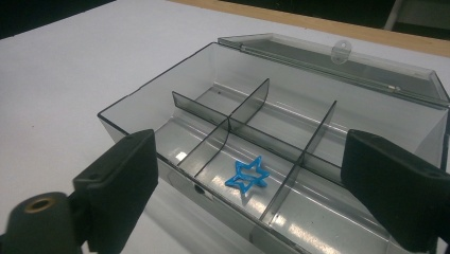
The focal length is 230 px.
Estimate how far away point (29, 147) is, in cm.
19.7
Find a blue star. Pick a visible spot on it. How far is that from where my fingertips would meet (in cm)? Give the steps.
Where the fingertips would meet: pixel (242, 140), depth: about 11.2 cm
Blue star: pixel (254, 180), depth: about 15.2 cm
Ahead = object depth - fingertip depth = 15.2 - 11.2 = 4.0 cm
Right of the fingertips: about 1.1 cm
Down from the fingertips: about 2.9 cm
Total distance = sqrt(ahead^2 + right^2 + down^2) = sqrt(4.0^2 + 1.1^2 + 2.9^2) = 5.1 cm
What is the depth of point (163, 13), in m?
0.423
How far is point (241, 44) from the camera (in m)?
0.205
